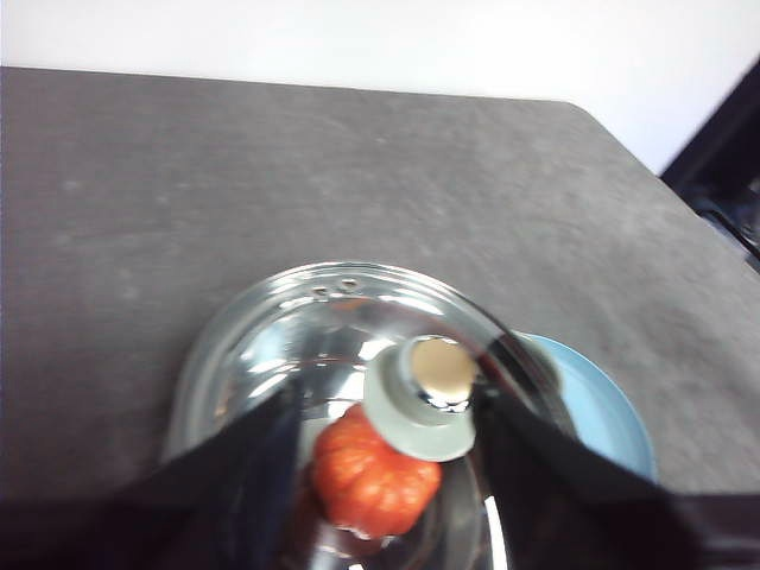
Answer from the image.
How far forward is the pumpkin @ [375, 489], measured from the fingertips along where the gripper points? Around 131 mm.
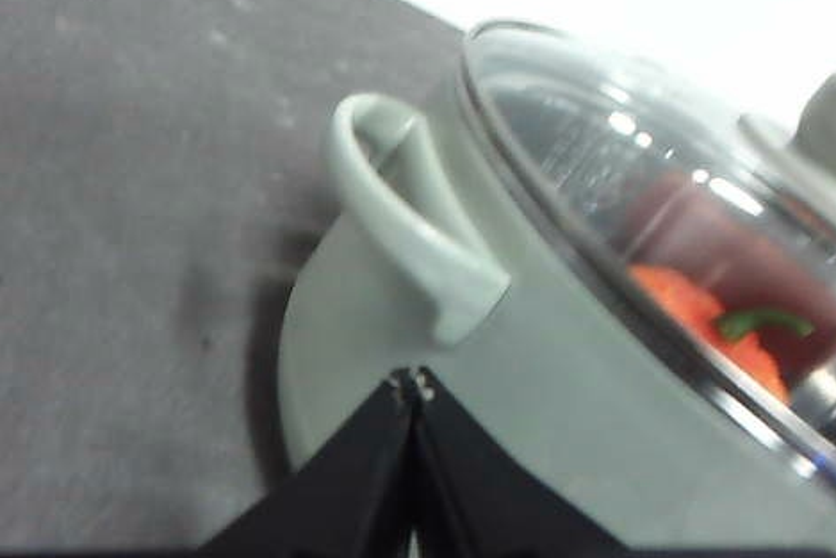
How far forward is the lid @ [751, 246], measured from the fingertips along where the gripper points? Around 187 mm.
